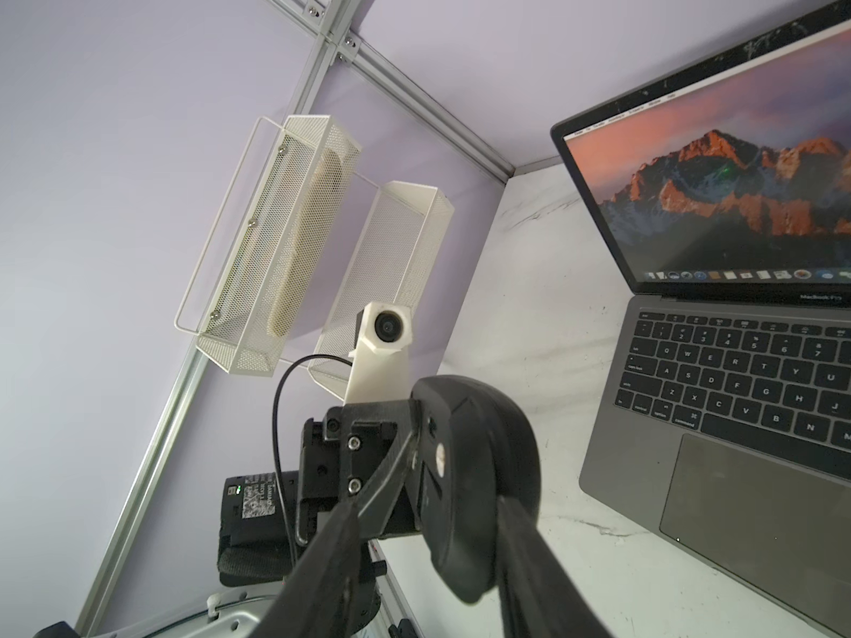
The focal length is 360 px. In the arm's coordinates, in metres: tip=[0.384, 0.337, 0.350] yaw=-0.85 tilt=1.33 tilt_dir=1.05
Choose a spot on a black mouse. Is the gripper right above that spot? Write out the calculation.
Black mouse: pixel (475, 475)
Spot straight below the gripper: (465, 529)
Offset right in the image ≈ 0.008 m
Offset up in the image ≈ 0.012 m
Image right, in the arm's axes = (cos(yaw), sin(yaw)) = (cos(-0.85), sin(-0.85)) = (0.660, -0.751)
Image up, in the arm's axes = (-sin(yaw), cos(yaw)) = (0.751, 0.660)
Move = offset right × image right + offset up × image up = 0.008 × (0.660, -0.751) + 0.012 × (0.751, 0.660) = (0.014, 0.002) m
New position = tip + move = (0.384, 0.337) + (0.014, 0.002) = (0.398, 0.339) m
Distance to move = √(0.014² + 0.002²) = 0.014 m
Lined up (within 0.02 m)? 0.014 < 0.02, so yes
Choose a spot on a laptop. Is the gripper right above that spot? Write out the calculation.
Laptop: pixel (751, 475)
Spot straight below the gripper: (465, 529)
Offset right in the image ≈ 0.007 m
Offset up in the image ≈ 0.074 m
Image right, in the arm's axes = (cos(yaw), sin(yaw)) = (cos(-0.85), sin(-0.85)) = (0.660, -0.751)
Image up, in the arm's axes = (-sin(yaw), cos(yaw)) = (0.751, 0.660)
Move = offset right × image right + offset up × image up = 0.007 × (0.660, -0.751) + 0.074 × (0.751, 0.660) = (0.060, 0.044) m
New position = tip + move = (0.384, 0.337) + (0.060, 0.044) = (0.444, 0.381) m
Distance to move = √(0.060² + 0.044²) = 0.074 m
Lined up (within 0.02 m)? 0.074 ≥ 0.02, so no
